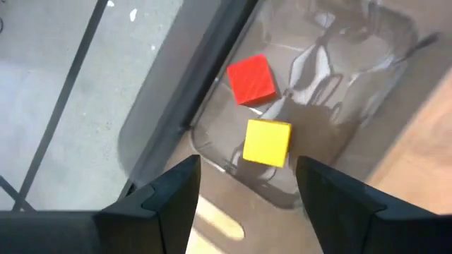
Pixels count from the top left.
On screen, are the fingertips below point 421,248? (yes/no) No
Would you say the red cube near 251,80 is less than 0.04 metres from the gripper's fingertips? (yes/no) No
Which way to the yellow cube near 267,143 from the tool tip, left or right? Right
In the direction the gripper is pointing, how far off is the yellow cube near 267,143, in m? 0.05 metres
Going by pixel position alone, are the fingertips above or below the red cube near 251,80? Below
